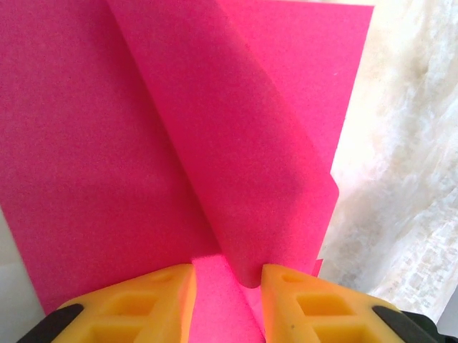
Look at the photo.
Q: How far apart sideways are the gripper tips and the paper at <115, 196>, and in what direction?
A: 2.8 cm to the left
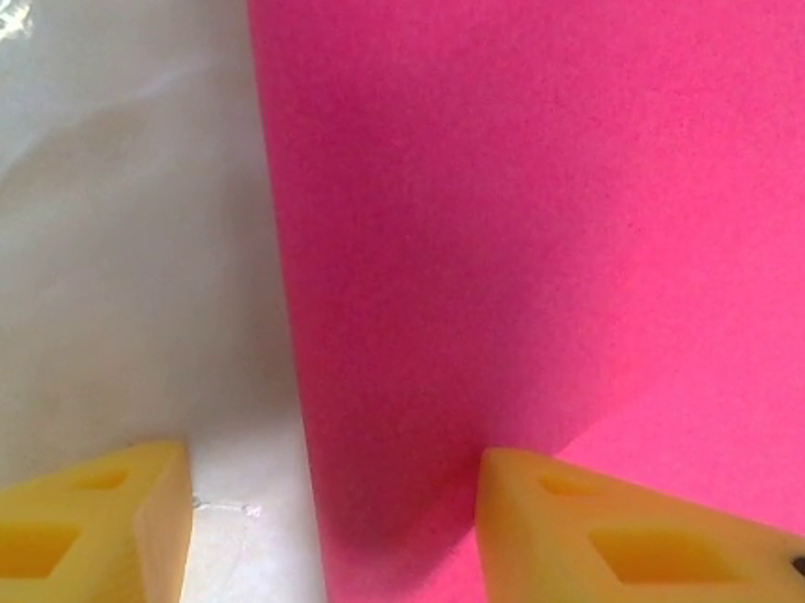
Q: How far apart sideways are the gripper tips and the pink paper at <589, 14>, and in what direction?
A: 2.9 cm to the right
